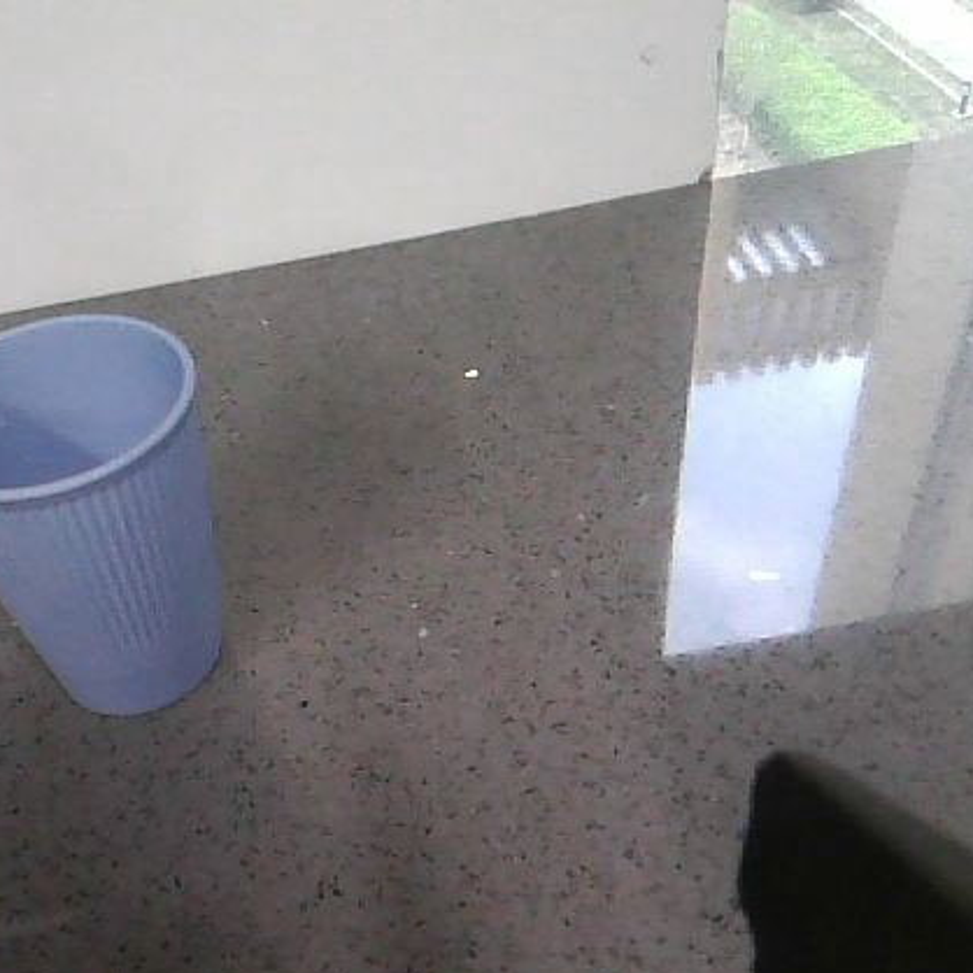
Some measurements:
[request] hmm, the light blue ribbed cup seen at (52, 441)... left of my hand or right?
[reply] Left.
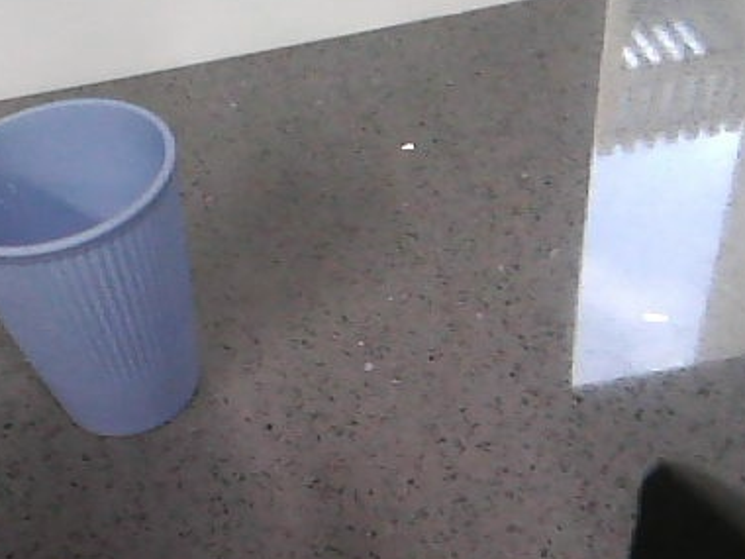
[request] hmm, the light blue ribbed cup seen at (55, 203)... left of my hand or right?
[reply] Left.
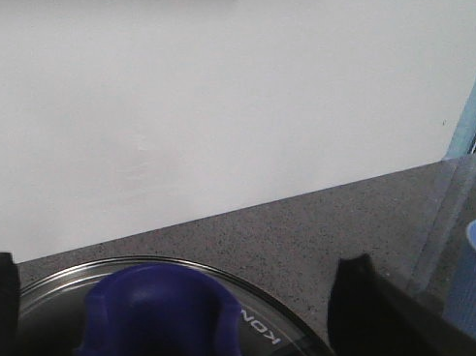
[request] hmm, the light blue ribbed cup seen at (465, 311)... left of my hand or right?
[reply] Right.
